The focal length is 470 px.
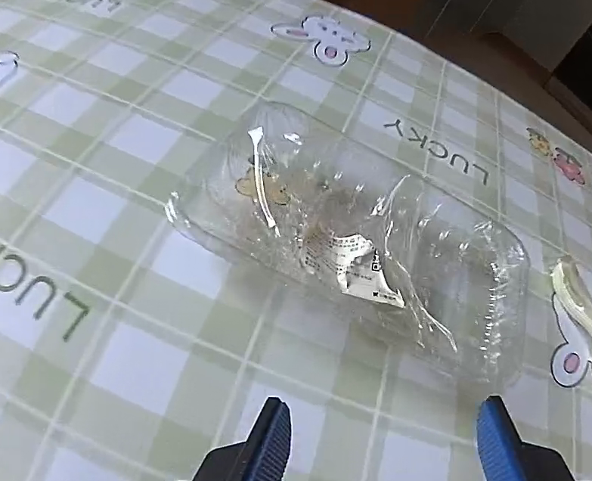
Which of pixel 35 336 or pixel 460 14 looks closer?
pixel 35 336

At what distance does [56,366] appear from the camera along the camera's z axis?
0.174 meters

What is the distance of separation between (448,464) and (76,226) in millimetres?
217

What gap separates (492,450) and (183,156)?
228 mm

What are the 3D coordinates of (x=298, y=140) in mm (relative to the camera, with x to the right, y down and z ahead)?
(0, -61, 282)

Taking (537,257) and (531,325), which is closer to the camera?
(531,325)

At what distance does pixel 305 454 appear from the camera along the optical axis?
18.3 centimetres

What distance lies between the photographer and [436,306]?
25.2cm

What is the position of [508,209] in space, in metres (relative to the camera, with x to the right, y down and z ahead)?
(0.163, -0.026, 0.335)

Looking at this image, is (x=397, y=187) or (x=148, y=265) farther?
(x=397, y=187)

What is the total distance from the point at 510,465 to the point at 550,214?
1.092ft

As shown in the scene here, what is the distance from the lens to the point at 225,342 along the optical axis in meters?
0.205

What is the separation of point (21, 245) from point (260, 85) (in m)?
0.202

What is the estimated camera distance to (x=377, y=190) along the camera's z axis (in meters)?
0.293

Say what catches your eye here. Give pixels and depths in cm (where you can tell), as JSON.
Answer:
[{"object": "crushed clear plastic food tray", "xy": [354, 246]}, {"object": "green checked tablecloth", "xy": [29, 208], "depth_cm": 21.4}]

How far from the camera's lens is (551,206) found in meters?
0.363

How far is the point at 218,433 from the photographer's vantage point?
179 mm

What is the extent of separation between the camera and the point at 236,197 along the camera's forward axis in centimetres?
25.7
